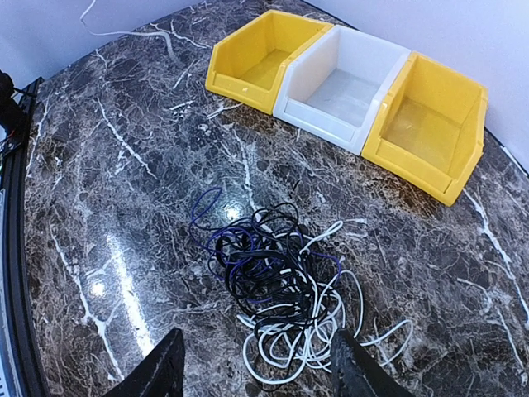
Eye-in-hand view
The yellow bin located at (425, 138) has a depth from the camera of 0.34 metres.
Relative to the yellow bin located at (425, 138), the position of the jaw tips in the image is lower.
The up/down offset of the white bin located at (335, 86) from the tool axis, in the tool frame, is 0.07 metres up.
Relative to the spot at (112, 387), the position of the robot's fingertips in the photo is higher.
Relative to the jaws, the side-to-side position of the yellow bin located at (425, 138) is 0.23 metres right.
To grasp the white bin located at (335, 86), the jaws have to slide right.
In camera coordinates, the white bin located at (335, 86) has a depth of 0.40 metres.
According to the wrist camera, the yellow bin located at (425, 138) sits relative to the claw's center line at 0.02 metres up.
